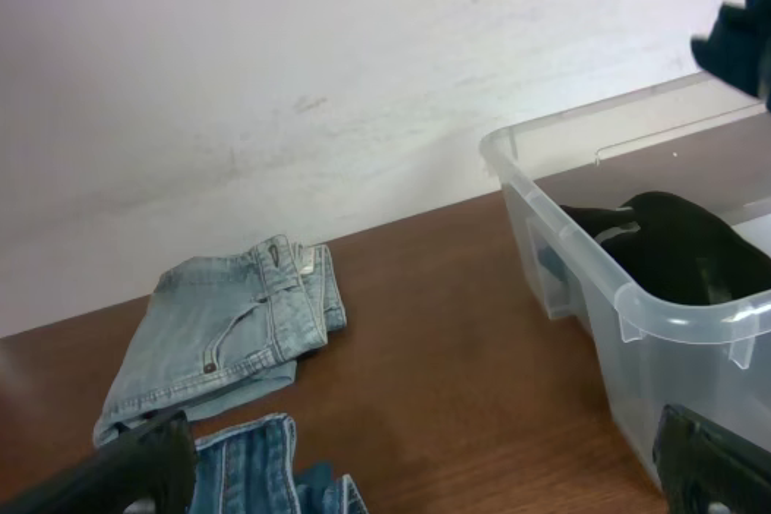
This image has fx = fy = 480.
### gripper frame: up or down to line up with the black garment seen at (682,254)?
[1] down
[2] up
[1]

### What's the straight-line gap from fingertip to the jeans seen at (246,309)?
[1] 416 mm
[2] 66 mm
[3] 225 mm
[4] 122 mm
[1]

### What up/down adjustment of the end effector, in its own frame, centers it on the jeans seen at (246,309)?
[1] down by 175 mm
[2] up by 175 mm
[1]

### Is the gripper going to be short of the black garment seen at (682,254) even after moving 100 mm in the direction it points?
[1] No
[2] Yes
[2]

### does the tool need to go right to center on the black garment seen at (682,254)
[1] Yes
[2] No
[1]

